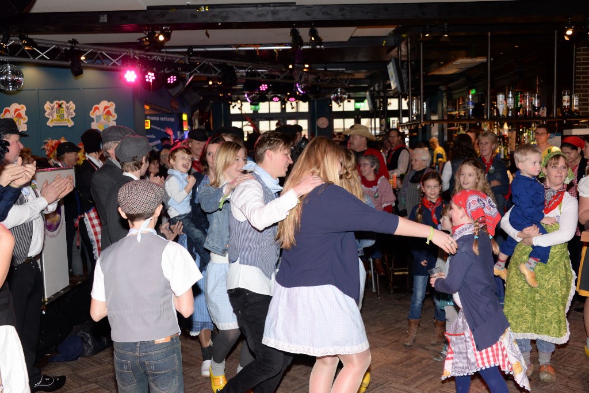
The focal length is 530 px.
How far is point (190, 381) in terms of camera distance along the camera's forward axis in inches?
152

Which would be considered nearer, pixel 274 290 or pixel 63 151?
pixel 274 290

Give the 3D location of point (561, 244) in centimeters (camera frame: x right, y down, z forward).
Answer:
(182, 33, 360)

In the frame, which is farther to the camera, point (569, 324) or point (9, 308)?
point (569, 324)

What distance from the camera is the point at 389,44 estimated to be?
9.34 meters

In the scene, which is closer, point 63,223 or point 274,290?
point 274,290

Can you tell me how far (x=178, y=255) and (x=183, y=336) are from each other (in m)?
2.83

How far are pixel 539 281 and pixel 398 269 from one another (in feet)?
9.01

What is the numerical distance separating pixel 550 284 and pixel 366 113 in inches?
803

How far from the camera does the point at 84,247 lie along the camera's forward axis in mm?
6840

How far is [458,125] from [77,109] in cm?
945

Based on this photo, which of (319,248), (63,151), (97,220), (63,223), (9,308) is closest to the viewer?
(9,308)

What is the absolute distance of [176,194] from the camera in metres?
4.11

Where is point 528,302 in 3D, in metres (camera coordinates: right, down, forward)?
(1.58, 0.72, 3.57)

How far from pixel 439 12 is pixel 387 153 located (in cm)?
354

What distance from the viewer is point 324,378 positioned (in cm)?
275

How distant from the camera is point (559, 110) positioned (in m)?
7.90

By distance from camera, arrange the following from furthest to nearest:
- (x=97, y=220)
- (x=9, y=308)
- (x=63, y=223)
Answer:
(x=97, y=220)
(x=63, y=223)
(x=9, y=308)

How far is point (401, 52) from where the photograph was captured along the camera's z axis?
9.73m

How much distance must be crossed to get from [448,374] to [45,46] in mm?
8745

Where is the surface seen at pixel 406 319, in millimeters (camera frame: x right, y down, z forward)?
(1107, 1206, 5195)

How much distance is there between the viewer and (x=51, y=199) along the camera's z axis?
3.29m

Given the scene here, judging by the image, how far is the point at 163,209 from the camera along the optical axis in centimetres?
453
